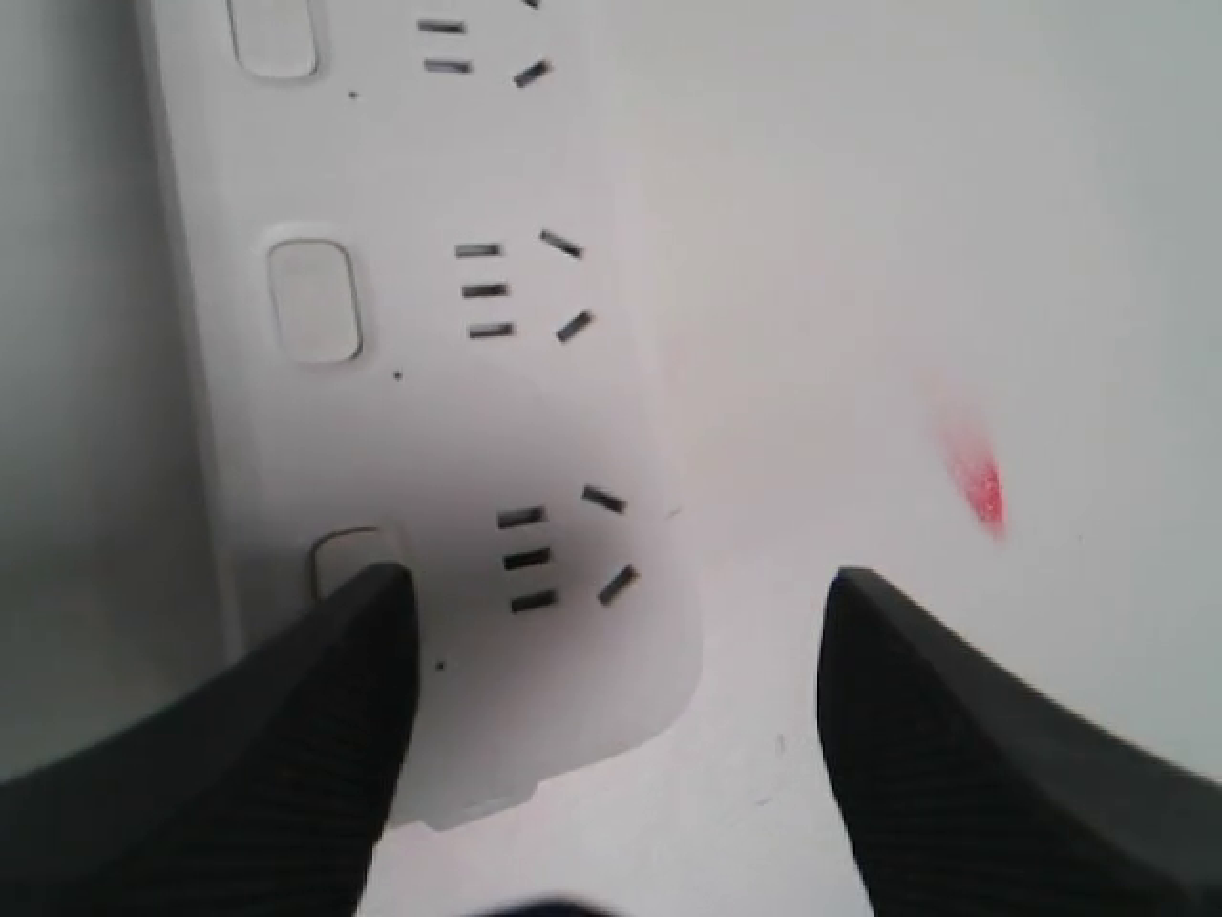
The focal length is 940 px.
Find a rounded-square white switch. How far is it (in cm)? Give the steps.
Position in the image: (312, 272)
Edge pixels: (307, 241), (322, 363)
Apparent size = √((322 − 307)² + (363 − 241)²) = 123 px
Physical size ≈ 1.7 cm
Distance from the camera = focal length × physical size ÷ apparent size = 940 × 1.7 ÷ 123 = 13.0 cm
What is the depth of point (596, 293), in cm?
15.2
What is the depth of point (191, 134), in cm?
13.0
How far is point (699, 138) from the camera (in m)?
0.199
